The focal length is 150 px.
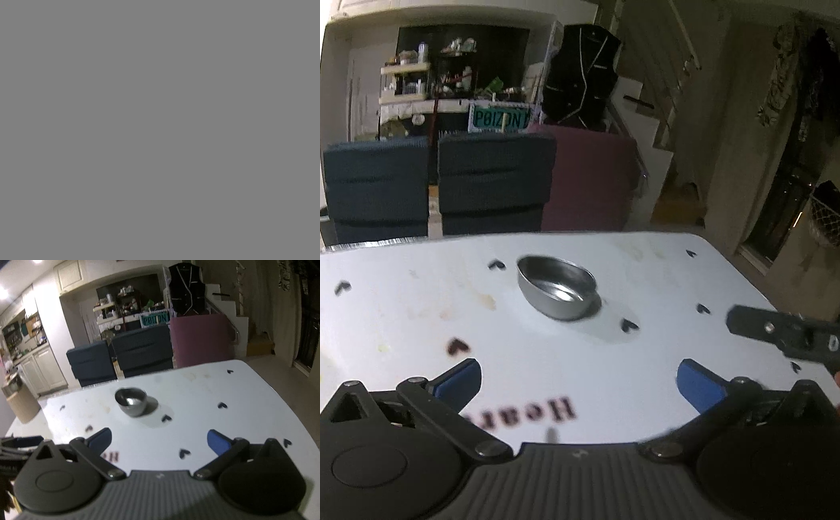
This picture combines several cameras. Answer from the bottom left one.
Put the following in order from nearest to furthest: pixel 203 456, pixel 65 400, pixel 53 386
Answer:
pixel 203 456 → pixel 65 400 → pixel 53 386

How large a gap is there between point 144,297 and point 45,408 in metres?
1.98

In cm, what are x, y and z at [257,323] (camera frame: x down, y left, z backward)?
(-134.2, -173.1, -196.3)

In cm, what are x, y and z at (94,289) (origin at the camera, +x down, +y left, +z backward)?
(-165.5, 102.5, -162.3)

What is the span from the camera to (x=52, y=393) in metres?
2.12

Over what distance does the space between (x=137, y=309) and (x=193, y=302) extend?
792mm

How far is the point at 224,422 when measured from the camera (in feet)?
1.28

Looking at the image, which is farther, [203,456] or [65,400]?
[65,400]

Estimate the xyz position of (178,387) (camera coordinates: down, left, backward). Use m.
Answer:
(-0.039, -0.062, -0.544)

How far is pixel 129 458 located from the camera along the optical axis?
1.163 ft

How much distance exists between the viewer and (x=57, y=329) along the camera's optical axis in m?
1.53

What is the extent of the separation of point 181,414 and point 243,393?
23.6 cm

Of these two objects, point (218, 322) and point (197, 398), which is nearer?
point (197, 398)

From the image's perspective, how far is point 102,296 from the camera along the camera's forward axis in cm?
168.3

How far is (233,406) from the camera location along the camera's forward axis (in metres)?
0.43

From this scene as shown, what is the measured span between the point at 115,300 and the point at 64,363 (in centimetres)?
120.2

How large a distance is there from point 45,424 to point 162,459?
54.8 cm

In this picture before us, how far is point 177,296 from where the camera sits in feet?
4.86

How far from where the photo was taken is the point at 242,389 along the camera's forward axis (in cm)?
48.0

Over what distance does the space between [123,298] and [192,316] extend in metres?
0.98

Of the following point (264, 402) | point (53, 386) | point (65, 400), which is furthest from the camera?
point (53, 386)

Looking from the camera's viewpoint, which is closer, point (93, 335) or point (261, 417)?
point (261, 417)

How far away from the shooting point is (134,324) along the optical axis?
5.816 ft
